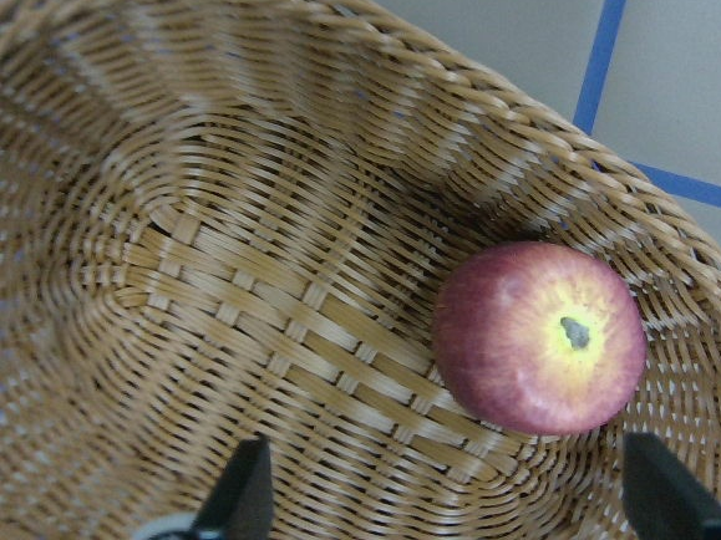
<question>Moving the apple horizontally to reach the basket near (253, 167): right or left?</question>
<answer>left</answer>
<question>Would moving the gripper ahead by 9.5 in carry its fingertips past the basket near (253, 167)?</question>
<answer>Yes.</answer>
<question>For the apple to reach the basket near (253, 167), which vertical direction in the image does it need to move?</question>
<answer>up</answer>
<question>Hey, if I nudge the gripper 1.1 in forward, are the fingertips going to end up short of the apple?</question>
<answer>Yes.</answer>
